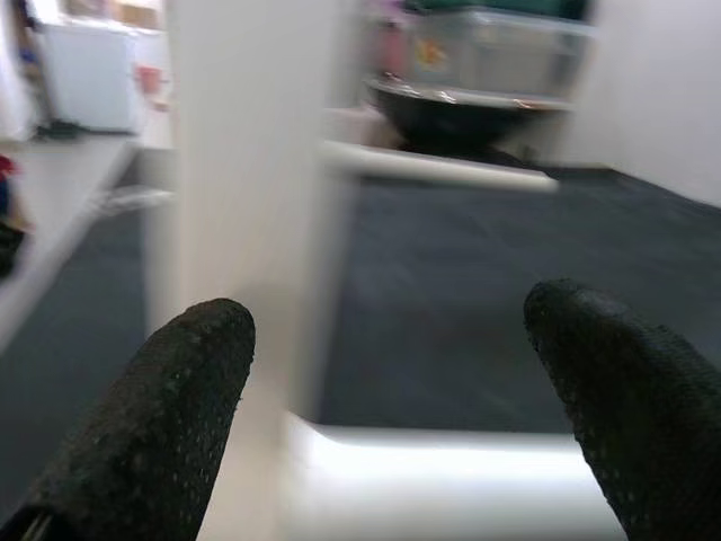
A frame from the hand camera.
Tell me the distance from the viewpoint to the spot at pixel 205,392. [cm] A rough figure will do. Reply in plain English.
7 cm or so.
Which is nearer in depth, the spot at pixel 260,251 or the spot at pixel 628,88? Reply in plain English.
The spot at pixel 260,251 is the nearer one.
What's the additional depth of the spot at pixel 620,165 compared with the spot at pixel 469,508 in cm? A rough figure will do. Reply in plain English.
Just about 64 cm.
